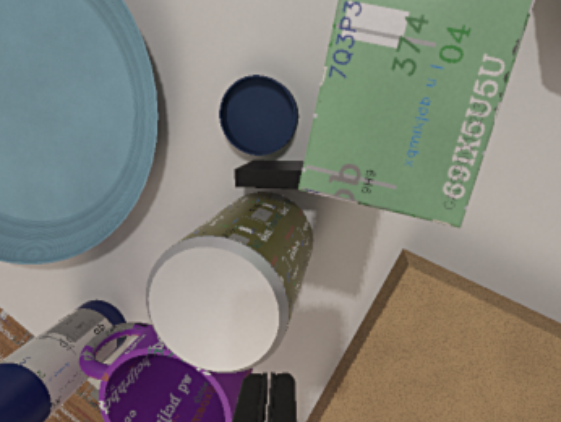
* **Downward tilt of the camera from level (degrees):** 71 degrees
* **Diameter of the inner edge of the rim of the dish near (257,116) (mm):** 52 mm
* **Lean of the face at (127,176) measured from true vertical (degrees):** 61 degrees
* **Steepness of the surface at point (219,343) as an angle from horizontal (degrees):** 0 degrees
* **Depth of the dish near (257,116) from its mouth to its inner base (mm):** 11 mm
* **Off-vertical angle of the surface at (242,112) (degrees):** 90 degrees
